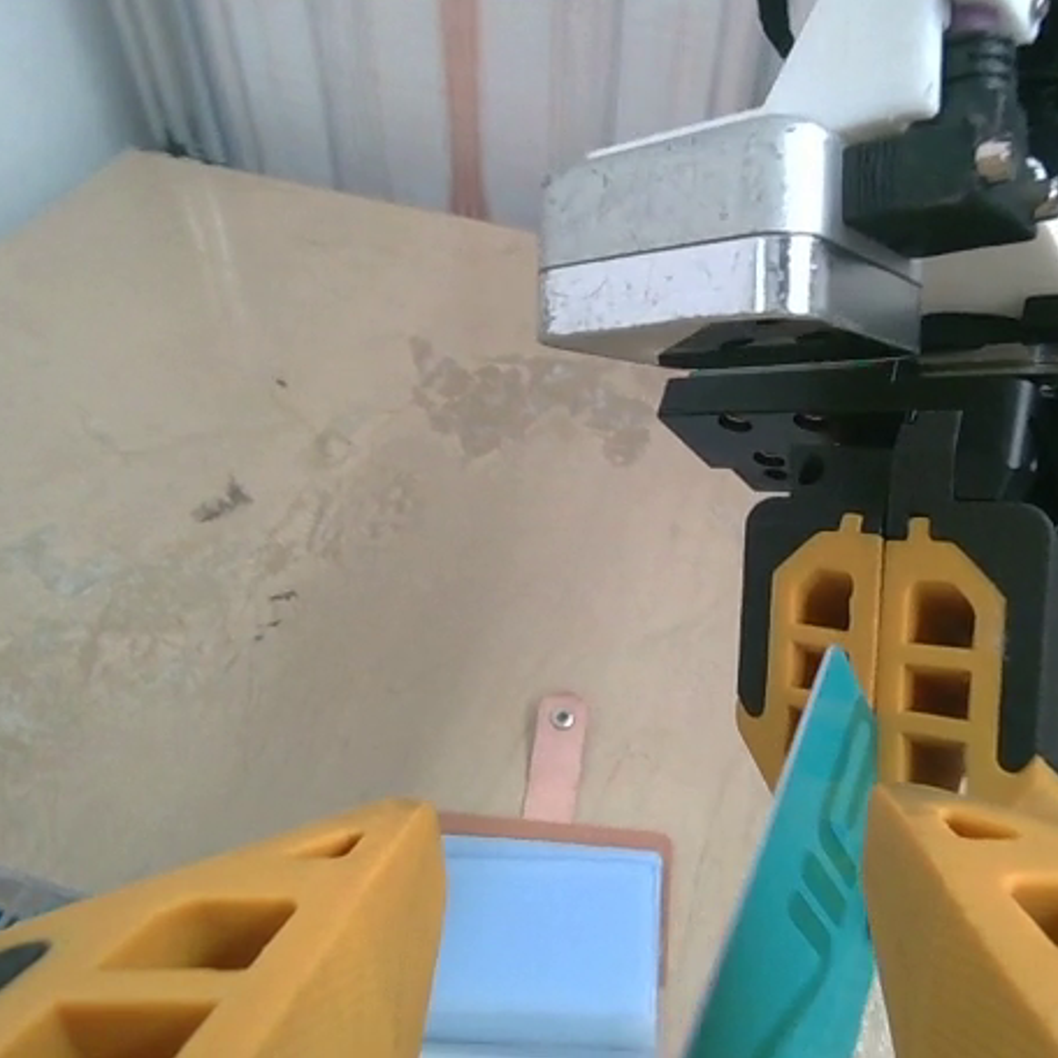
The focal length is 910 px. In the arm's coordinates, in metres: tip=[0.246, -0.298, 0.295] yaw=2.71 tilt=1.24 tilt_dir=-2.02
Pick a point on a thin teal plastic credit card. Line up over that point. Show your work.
Thin teal plastic credit card: pixel (815, 887)
Going straight down, the gripper lands: below the picture
Error right in the picture ~ 0.027 m
Error up in the picture ~ 0.008 m
Picture right, in the arm's axes = (cos(yaw), sin(yaw)) = (cos(2.71), sin(2.71)) = (-0.908, 0.418)
Picture up, in the arm's axes = (-sin(yaw), cos(yaw)) = (-0.418, -0.908)
Move = error right * picture right + error up * picture up = 0.027 * (-0.908, 0.418) + 0.008 * (-0.418, -0.908) = (-0.028, 0.004) m
Target = tip + move = (0.246, -0.298) + (-0.028, 0.004) = (0.218, -0.294) m
Distance to move = sqrt((-0.028)**2 + 0.004**2) = 0.028 m
Lined up to begin with (within 0.02 m)? 0.028 >= 0.02, so no
